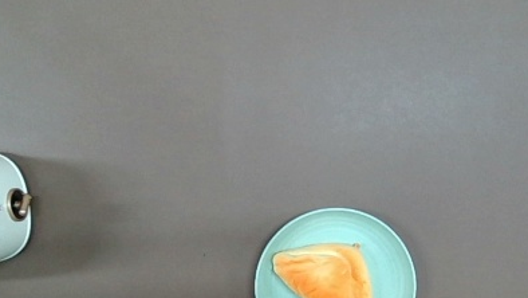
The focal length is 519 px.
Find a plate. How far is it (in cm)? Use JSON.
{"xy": [397, 245], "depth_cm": 64.2}
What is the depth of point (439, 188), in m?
0.65
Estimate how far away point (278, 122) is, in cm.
63.9
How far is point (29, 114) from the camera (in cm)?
63.5
